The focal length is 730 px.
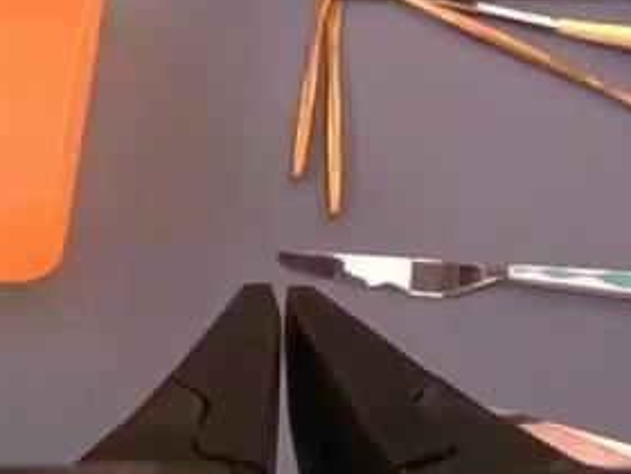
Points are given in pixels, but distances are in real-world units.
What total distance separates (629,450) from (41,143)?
30.2 centimetres

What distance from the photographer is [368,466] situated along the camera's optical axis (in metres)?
0.069

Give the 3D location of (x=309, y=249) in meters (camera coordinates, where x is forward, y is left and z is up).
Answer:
(0.352, 0.004, -0.005)

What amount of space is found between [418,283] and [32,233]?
0.570ft

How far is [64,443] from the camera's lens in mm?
278

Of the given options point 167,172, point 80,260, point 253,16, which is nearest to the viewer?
point 80,260

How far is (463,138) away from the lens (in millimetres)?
413

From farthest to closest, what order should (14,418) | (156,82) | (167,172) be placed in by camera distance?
(156,82), (167,172), (14,418)

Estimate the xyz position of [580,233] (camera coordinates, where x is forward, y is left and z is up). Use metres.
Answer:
(0.382, -0.128, 0.003)

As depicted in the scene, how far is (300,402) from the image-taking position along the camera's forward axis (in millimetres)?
91

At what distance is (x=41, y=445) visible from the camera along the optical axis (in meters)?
0.276

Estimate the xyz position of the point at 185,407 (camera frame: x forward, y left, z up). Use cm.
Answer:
(6.8, 1.2, -1.6)

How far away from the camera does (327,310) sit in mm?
98

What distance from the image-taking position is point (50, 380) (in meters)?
0.292

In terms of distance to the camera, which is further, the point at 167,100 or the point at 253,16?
the point at 253,16

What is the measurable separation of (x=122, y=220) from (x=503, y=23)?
11.28 inches

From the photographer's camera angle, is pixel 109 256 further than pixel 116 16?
No

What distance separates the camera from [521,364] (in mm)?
331

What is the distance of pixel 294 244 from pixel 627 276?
0.155 metres

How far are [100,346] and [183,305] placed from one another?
4.1 cm

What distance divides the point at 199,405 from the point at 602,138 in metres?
0.403

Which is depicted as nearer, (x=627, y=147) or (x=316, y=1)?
(x=627, y=147)

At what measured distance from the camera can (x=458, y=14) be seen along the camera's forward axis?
48.5 centimetres
